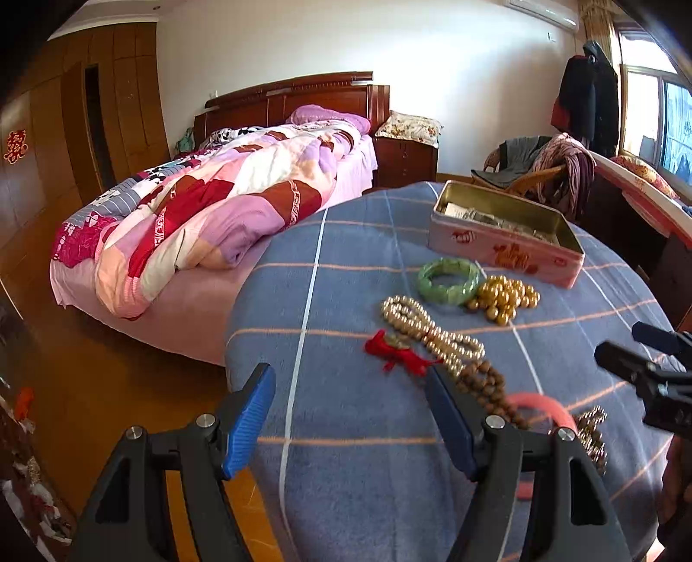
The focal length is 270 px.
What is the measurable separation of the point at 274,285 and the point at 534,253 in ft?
0.917

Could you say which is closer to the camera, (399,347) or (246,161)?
(399,347)

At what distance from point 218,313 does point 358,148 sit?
1471mm

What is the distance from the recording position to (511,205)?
345 mm

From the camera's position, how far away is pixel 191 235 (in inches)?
20.00

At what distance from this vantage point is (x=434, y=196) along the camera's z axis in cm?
41.4

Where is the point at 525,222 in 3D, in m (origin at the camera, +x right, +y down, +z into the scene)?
(0.284, -0.122, 0.349)

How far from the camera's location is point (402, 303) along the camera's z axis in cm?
23.1

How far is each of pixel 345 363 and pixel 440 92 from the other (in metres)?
2.586

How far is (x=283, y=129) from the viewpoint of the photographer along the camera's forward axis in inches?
61.16

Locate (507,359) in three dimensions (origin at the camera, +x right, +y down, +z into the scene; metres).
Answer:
(0.125, 0.048, 0.181)

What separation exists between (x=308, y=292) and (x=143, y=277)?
56.4 cm

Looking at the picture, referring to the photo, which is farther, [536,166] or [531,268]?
[536,166]

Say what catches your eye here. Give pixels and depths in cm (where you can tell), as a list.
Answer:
- open pink tin box (506, 236): 24.9 cm
- patchwork quilt (208, 208): 54.5 cm
- pink bangle (541, 407)
- green bangle (450, 281)
- blue checked cloth (346, 268): 26.9 cm
- red tassel (394, 352): 18.6 cm

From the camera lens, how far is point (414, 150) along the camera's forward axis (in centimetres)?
185.9

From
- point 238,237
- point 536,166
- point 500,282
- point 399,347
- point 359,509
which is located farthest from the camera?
point 536,166

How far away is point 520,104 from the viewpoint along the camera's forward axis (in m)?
1.585

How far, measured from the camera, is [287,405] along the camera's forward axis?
155 mm
